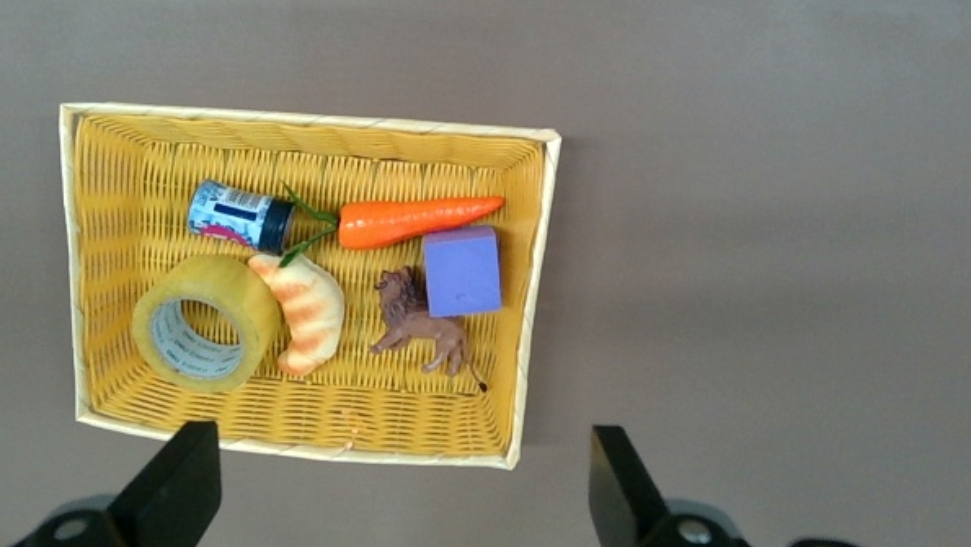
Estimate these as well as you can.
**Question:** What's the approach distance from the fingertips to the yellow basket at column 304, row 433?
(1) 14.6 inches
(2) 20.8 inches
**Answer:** (1) 14.6 inches

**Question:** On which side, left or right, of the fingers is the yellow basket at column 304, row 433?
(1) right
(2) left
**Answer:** (2) left

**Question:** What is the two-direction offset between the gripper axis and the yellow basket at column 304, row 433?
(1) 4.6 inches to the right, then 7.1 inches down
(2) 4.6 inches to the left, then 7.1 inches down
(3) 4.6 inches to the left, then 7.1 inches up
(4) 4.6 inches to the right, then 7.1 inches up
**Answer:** (2) 4.6 inches to the left, then 7.1 inches down

